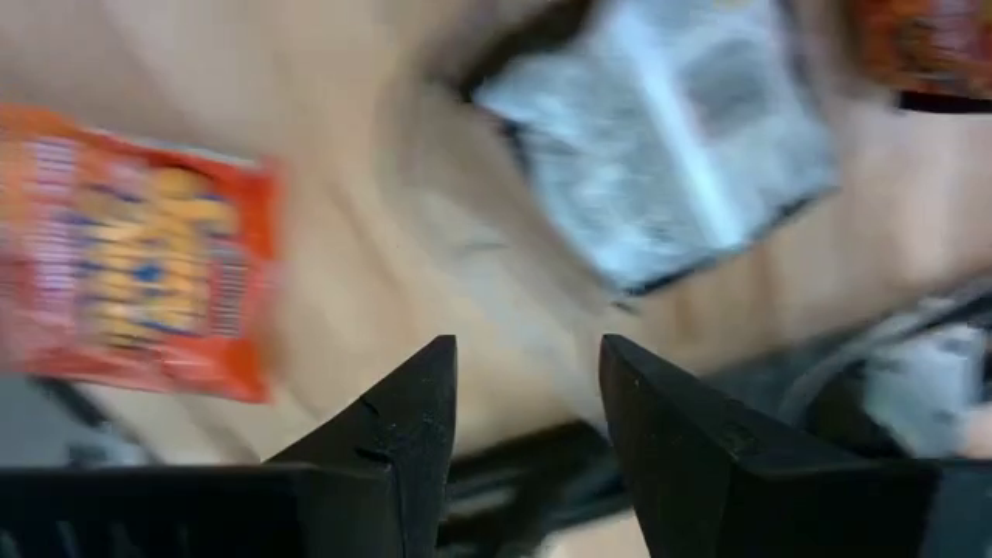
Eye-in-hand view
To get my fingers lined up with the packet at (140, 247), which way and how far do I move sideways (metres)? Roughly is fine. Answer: left 0.15 m
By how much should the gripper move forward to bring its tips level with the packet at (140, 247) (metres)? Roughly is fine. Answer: about 0.09 m
